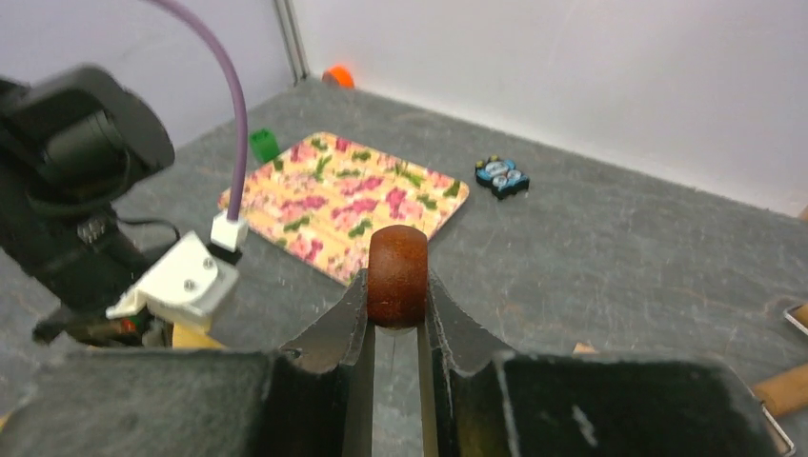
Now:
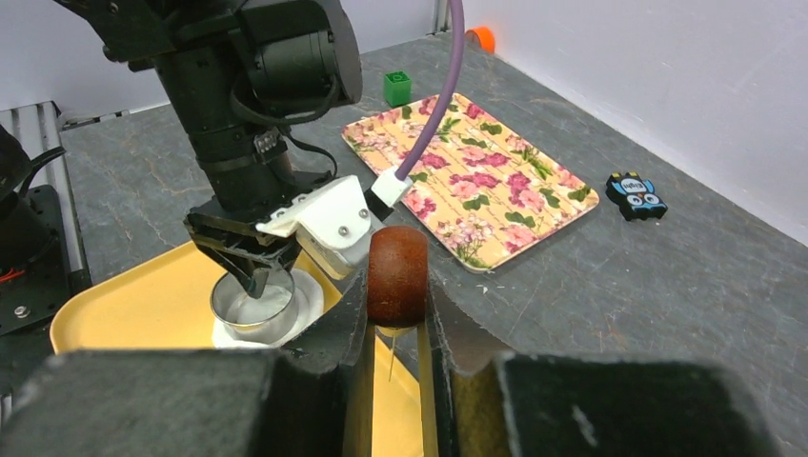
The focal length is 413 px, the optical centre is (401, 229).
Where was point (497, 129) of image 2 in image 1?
[367, 154]
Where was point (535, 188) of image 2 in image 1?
[412, 198]
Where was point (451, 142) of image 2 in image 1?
[326, 179]
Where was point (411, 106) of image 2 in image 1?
[281, 157]
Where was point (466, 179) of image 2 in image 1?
[346, 209]
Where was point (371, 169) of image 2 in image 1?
[254, 229]
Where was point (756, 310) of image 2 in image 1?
[622, 243]
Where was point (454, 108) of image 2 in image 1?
[324, 146]
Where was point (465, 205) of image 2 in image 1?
[350, 233]
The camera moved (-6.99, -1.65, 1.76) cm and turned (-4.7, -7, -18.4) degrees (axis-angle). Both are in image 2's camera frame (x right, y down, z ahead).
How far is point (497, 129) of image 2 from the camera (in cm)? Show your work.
Match in image 1: (367, 154)
Lens distortion: small
Without the rotation = (367, 154) rotated by (4.7, 7, 18.4) degrees = (448, 120)
Shift in x = 448 - 497 = -49 px
Pixels from centre = 448 - 401 = 47 px
Depth = (focal length · move right - pixels from centre · move ahead) / shift = (413 · (-6.99) - 47 · 1.76) / (-49) = (-2886.87 - 82.72) / (-49) = -2969.59 / (-49) = 60.6 cm
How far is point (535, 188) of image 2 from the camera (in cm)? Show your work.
Match in image 1: (412, 198)
Lens distortion: small
Without the rotation = (412, 198) rotated by (4.7, 7, 18.4) degrees = (477, 177)
Shift in x = 477 - 535 = -58 px
Pixels from centre = 477 - 401 = 76 px
Depth = (focal length · move right - pixels from centre · move ahead) / shift = (413 · (-6.99) - 76 · 1.76) / (-58) = (-2886.87 - 133.76) / (-58) = -3020.63 / (-58) = 52.1 cm
